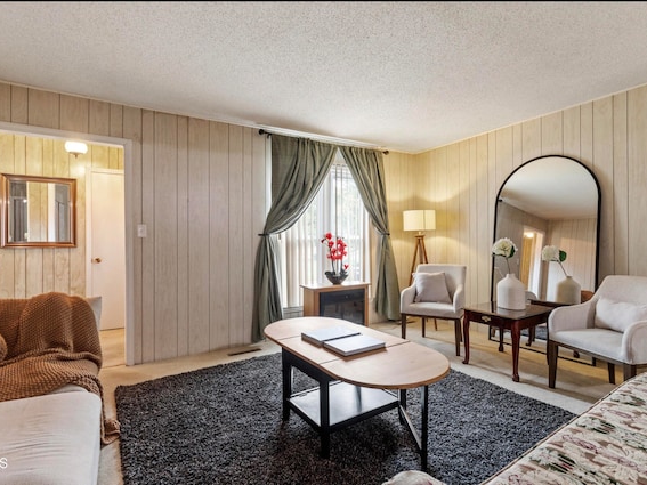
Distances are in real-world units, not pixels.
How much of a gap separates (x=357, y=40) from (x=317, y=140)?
2048 millimetres

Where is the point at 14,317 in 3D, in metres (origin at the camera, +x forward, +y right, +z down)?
(2.15, -1.74, 0.42)

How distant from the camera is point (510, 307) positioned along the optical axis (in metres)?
3.10

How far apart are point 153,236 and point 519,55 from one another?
3.23 m

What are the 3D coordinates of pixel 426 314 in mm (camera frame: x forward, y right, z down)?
(3605, 1013, 707)

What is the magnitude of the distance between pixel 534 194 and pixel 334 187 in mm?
2161

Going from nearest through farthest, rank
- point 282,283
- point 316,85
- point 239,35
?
point 239,35 → point 316,85 → point 282,283

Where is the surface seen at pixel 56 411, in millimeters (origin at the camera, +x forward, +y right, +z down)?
(1603, -1128, 714)

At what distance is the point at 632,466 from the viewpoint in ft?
3.77

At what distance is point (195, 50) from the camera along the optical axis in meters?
2.35

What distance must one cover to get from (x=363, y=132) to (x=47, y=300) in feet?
10.5

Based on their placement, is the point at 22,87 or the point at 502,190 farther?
the point at 502,190

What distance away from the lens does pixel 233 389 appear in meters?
2.69

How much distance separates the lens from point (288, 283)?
4.21 meters

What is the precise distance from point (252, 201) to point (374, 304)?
2.04 meters

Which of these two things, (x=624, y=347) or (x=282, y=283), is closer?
(x=624, y=347)

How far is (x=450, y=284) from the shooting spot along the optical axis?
3.95 metres

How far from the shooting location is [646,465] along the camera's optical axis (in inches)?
45.3

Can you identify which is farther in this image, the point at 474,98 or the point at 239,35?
the point at 474,98

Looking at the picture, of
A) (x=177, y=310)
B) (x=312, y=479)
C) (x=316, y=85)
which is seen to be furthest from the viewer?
(x=177, y=310)

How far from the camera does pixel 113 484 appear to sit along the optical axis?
1760 mm

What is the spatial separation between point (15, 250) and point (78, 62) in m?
2.59

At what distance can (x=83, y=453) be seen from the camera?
1395mm
